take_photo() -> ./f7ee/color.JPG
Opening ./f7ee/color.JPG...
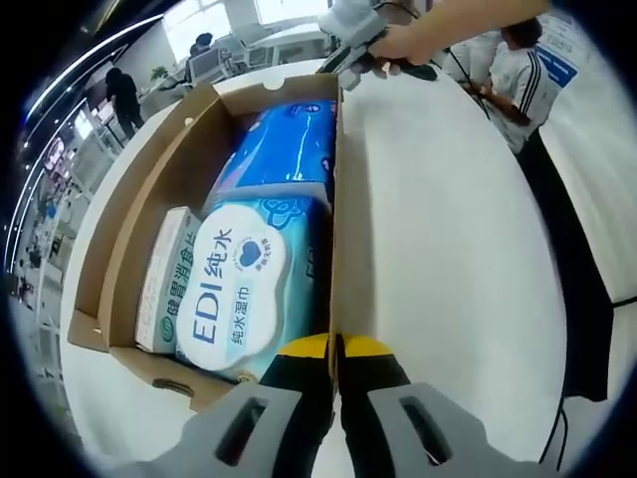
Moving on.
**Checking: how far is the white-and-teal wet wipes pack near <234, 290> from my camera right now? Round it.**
about 11 cm

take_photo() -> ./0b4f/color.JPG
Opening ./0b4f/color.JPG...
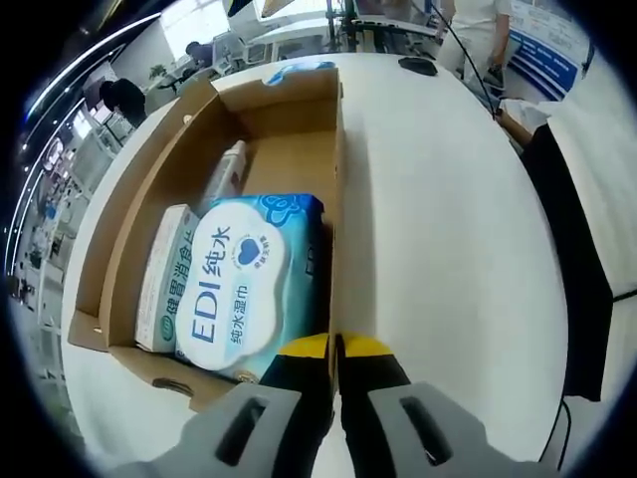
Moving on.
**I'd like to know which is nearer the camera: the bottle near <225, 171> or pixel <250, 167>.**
the bottle near <225, 171>

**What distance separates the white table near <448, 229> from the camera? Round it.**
about 18 cm

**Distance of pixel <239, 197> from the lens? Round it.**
about 15 cm

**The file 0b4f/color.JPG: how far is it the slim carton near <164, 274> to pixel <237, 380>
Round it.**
about 9 cm

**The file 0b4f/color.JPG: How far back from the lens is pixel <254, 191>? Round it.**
about 22 cm

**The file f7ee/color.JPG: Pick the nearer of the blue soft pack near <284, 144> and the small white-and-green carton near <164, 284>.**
the small white-and-green carton

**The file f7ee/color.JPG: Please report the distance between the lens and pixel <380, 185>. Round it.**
about 21 cm

